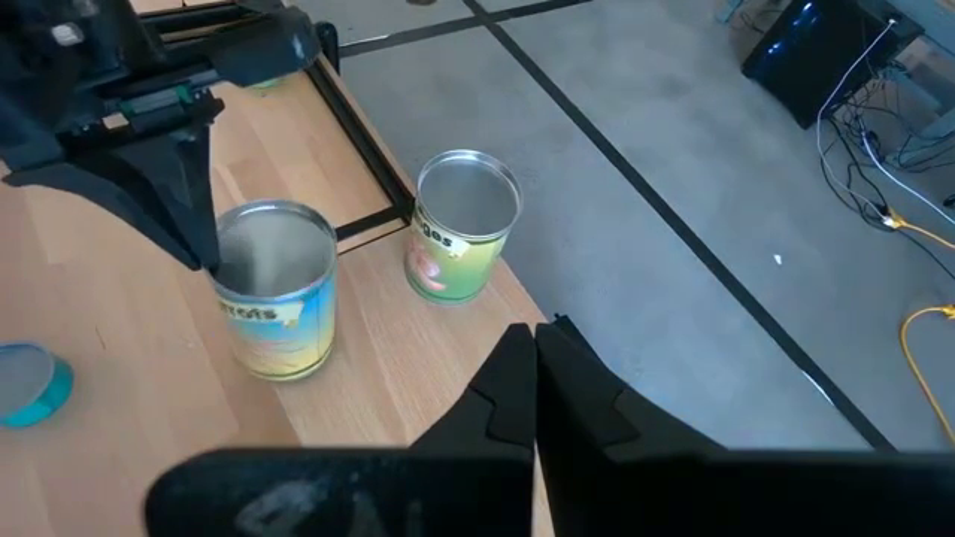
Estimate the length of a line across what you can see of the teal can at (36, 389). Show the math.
True span ≈ 6.3 cm
Opposite edges: (36, 345), (36, 422)
Apparent span = 422 - 345 = 77 px
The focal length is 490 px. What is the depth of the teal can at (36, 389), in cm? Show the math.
Depth = focal length × true span / apparent span = 490 × 6.3 / 77 = 40.1 cm
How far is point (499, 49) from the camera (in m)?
2.15
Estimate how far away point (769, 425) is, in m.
1.48
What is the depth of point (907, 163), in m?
2.33
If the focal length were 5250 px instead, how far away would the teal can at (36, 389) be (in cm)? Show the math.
Depth = focal length × true span / apparent span = 5250 × 6.3 / 77 = 429.5 cm
